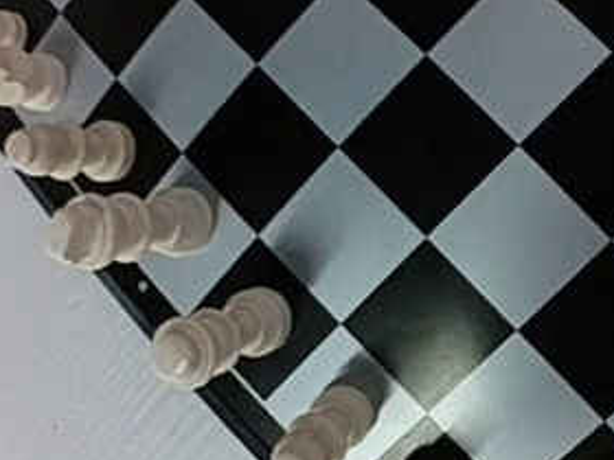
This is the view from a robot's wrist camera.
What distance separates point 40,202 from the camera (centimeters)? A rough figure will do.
22 cm
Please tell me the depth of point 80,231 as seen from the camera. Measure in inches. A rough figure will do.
6 in
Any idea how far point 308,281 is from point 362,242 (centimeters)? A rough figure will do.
2 cm
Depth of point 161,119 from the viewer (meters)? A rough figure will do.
0.21 m
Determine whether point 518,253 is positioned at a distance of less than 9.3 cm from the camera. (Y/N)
N
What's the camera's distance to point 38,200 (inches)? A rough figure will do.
9 in
